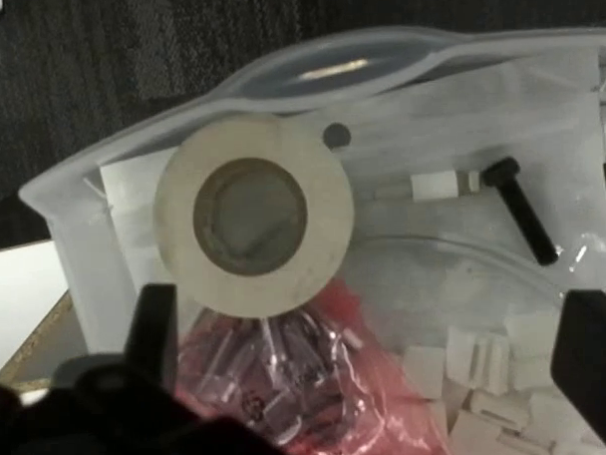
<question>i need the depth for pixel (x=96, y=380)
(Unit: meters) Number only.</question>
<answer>0.110</answer>
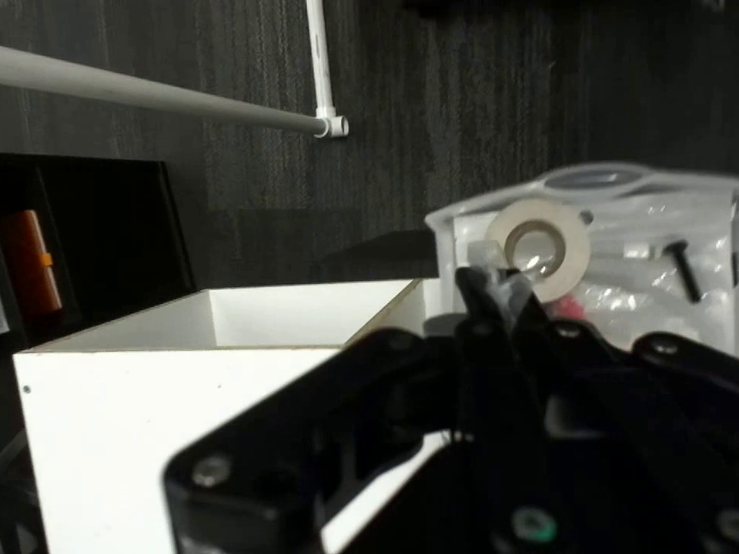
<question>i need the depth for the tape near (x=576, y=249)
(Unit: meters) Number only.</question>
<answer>0.289</answer>
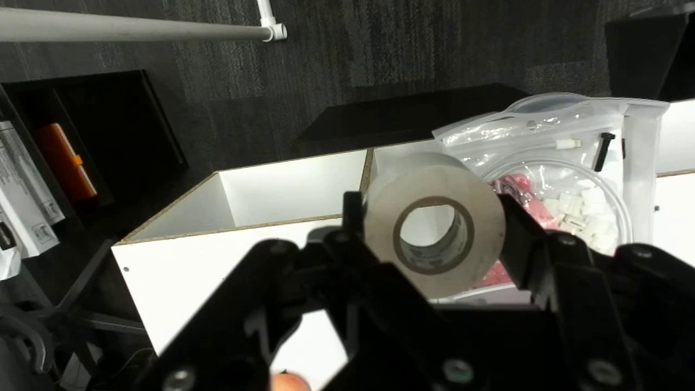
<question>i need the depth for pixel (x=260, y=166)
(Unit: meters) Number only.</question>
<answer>0.739</answer>
